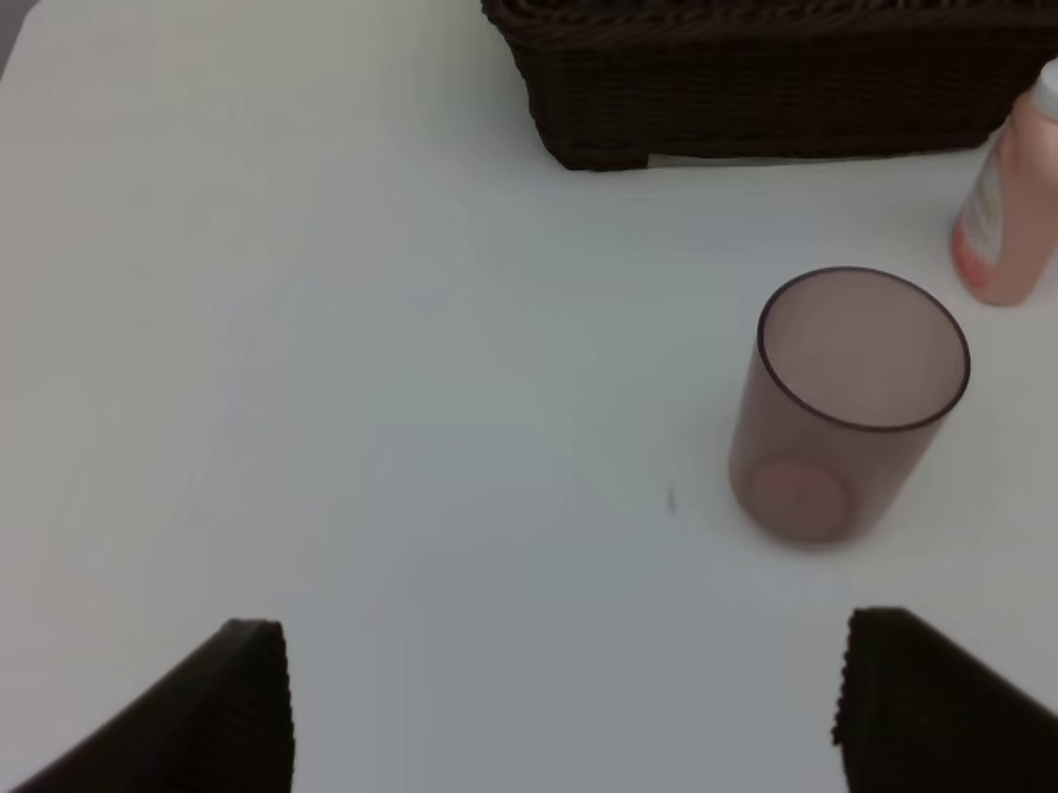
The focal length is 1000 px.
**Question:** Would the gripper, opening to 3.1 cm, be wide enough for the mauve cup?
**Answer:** No

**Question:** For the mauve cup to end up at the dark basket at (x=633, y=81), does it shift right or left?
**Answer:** Left

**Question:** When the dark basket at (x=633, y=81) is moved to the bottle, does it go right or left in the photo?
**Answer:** Right

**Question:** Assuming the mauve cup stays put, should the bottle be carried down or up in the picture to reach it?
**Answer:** Down

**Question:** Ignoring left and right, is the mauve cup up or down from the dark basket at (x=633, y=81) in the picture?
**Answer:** Down

